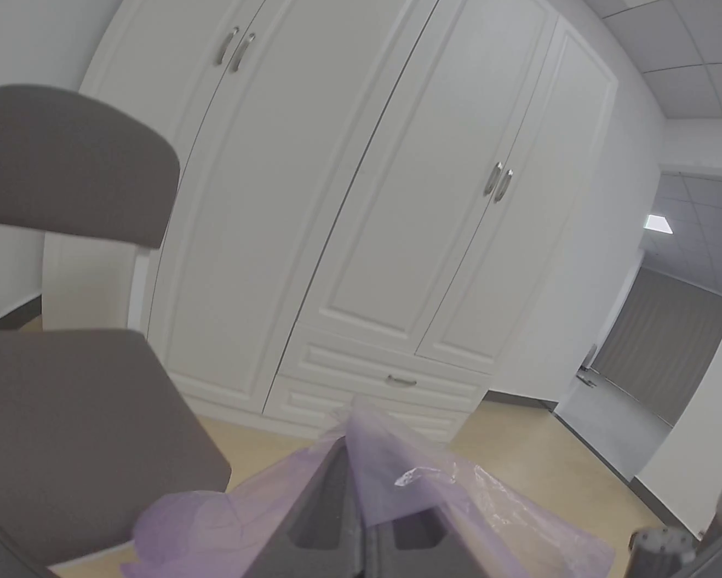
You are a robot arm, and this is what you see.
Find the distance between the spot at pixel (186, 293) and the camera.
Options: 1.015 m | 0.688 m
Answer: 0.688 m
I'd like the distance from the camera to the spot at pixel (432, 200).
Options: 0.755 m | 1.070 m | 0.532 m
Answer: 0.755 m
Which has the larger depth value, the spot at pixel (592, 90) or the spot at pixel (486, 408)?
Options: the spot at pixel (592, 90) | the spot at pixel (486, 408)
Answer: the spot at pixel (486, 408)
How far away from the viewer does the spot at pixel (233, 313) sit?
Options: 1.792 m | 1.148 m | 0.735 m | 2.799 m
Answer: 0.735 m
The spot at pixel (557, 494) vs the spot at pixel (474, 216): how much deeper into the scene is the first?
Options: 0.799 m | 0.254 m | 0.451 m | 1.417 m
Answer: 0.254 m
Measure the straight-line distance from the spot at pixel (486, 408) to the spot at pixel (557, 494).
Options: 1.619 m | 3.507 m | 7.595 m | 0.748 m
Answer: 0.748 m
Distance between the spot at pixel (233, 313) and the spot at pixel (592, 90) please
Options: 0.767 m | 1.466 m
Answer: 1.466 m
